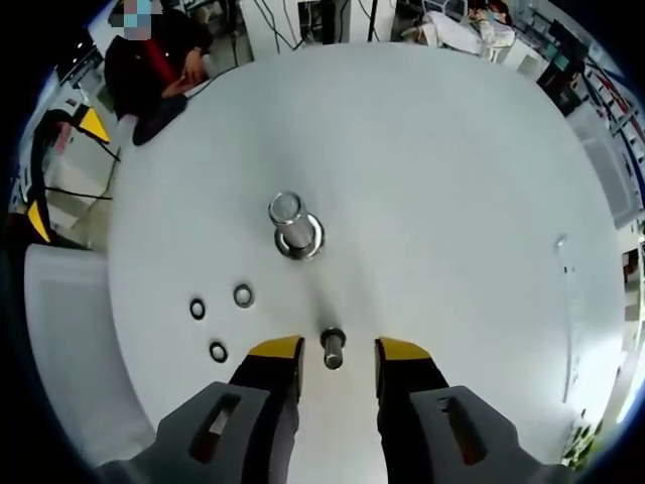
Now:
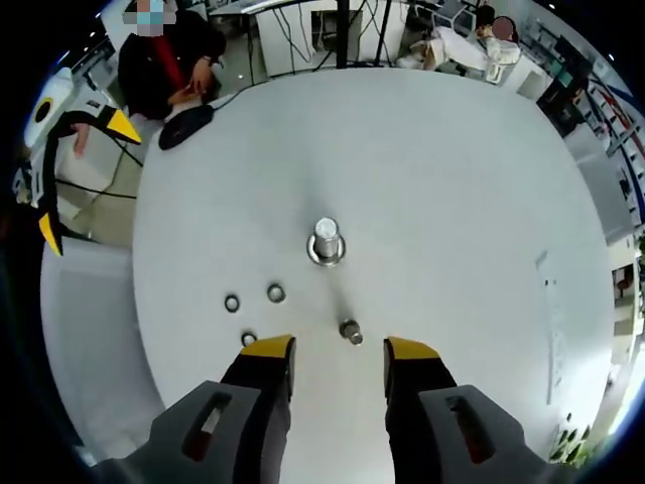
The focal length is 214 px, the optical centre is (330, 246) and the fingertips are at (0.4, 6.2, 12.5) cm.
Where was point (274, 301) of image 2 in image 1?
[242, 305]
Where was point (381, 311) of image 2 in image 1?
[371, 308]
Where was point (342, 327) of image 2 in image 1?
[323, 336]
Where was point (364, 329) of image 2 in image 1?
[351, 335]
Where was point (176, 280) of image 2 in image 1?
[147, 285]
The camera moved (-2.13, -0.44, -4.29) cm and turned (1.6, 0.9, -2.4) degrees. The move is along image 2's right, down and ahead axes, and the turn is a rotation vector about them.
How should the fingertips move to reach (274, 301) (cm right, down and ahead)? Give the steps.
In image 1: (242, 305)
Lens distortion: too large to triangulate
Depth by eye: about 19.9 cm
Right of the camera: about -5.4 cm
Down from the camera: about 5.4 cm
From the fingertips = (right, down, depth) - fingertips = (-5.4, 5.4, 19.9) - (0.4, 6.2, 12.5) = (-5.8, -0.8, 7.4) cm
Between the fingers? no
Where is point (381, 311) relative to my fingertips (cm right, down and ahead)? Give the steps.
In image 1: (371, 308)
Lens distortion: small
Without the rotation = (371, 308) rotated by (-1.6, -0.9, 2.4) degrees = (365, 316)
Parallax in x = 365 - 381 = -16 px
Pixels from centre = 365 - 330 = 35 px
Depth = (focal length * move right - pixels from centre * move ahead) / parallax = (214 * (-2.13) - 35 * (-4.29)) / (-16) = (-455.82 - (-150.15)) / (-16) = -305.67 / (-16) = 19.1 cm
Right of the camera: about 4.8 cm
Down from the camera: about 6.0 cm
From the fingertips = (right, down, depth) - fingertips = (4.8, 6.0, 19.1) - (0.4, 6.2, 12.5) = (4.4, -0.2, 6.6) cm
Between the fingers? no
